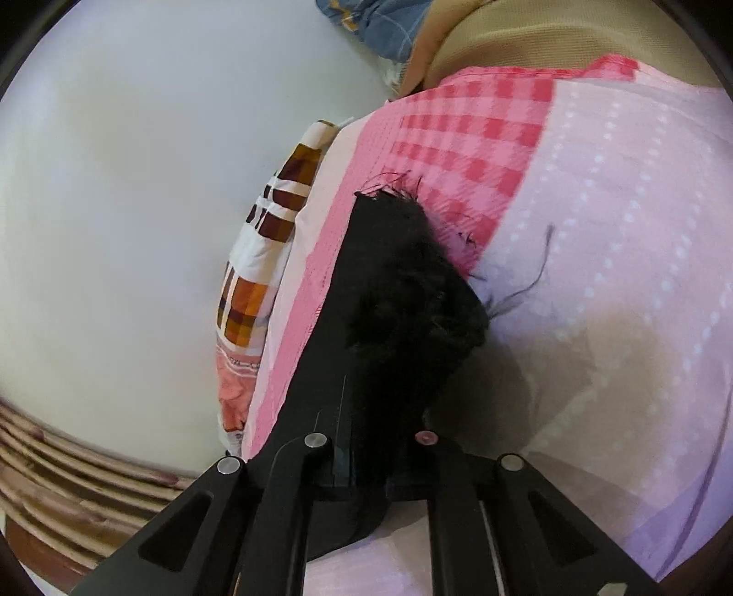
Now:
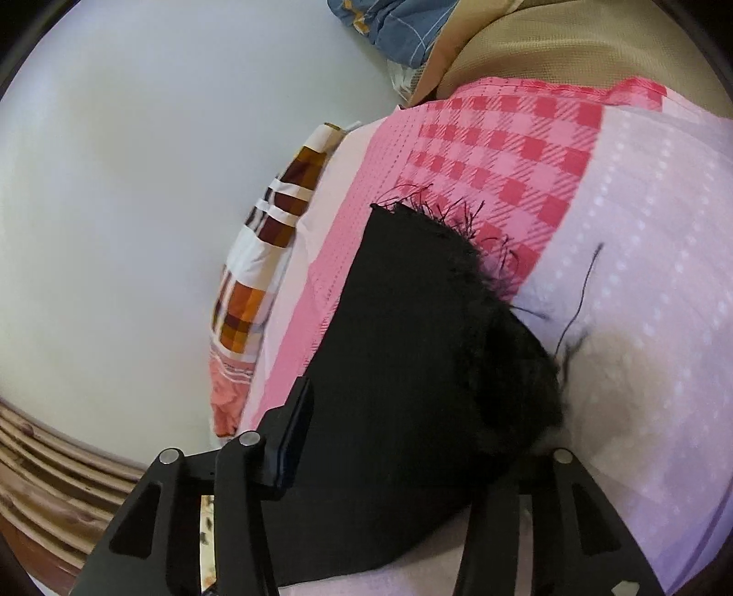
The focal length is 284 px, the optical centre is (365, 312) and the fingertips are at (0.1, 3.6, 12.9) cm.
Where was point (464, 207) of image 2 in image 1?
[436, 188]
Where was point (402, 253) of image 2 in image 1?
[382, 235]
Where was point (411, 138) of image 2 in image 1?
[394, 129]
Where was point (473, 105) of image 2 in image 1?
[445, 94]
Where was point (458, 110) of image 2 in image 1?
[432, 100]
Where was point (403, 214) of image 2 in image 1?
[384, 200]
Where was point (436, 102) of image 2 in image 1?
[415, 94]
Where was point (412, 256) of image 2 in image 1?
[390, 236]
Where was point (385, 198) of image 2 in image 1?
[369, 186]
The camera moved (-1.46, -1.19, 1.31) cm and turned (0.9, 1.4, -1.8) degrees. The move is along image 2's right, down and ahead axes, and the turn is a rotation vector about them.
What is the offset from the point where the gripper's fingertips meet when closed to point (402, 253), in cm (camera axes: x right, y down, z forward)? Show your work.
Match in image 1: (382, 235)
Lens distortion: small
With the camera's turn undone = (382, 235) rotated by (-0.9, -1.4, 1.8) degrees = (377, 240)
Shift in x = 377 - 402 = -25 px
Pixels from centre = 377 - 365 = 12 px
Depth = (focal length * move right - pixels from centre * move ahead) / shift = (284 * (-1.46) - 12 * 1.31) / (-25) = (-414.64 - 15.72) / (-25) = -430.36 / (-25) = 17.2 cm
Right of the camera = (x - centre x) * depth / focal length = (402 - 365) * 17.2 / 284 = 2.2 cm
Down from the camera = (y - centre y) * depth / focal length = (253 - 312) * 17.2 / 284 = -3.6 cm
Offset = (right, down, depth) - fingertips = (2.2, -3.6, 17.2) - (0.1, 3.6, 12.9) = (2.1, -7.2, 4.3) cm
If I closed now, would that point be between the fingertips? no
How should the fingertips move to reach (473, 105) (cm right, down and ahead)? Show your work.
Match in image 1: (445, 94)
Lens distortion: too large to triangulate
Depth ≈ 13.6 cm
Right of the camera ≈ 6.9 cm
Down from the camera ≈ -13.3 cm
Offset = (right, down, depth) - fingertips = (6.9, -13.3, 13.6) - (0.1, 3.6, 12.9) = (6.8, -16.9, 0.7) cm
If I closed now, would that point be between the fingertips? no
